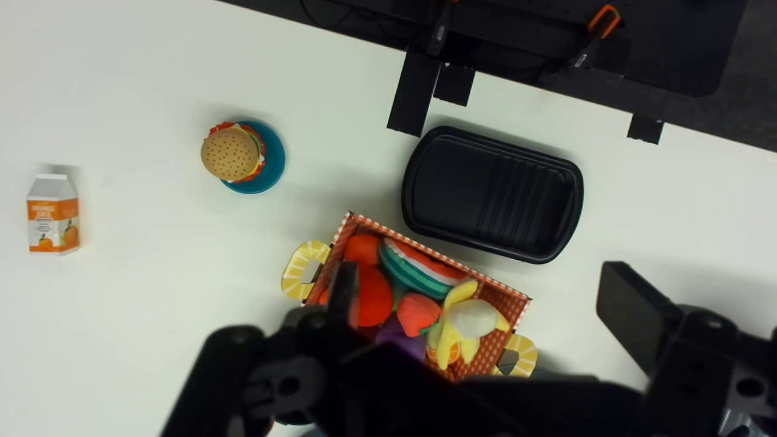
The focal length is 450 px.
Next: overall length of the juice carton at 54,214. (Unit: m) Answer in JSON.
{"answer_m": 0.107}

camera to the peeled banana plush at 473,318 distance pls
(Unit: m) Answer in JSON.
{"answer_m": 0.538}

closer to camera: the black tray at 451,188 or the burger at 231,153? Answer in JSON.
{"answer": "burger"}

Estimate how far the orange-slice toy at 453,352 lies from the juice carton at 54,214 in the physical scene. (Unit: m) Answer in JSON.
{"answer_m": 0.550}

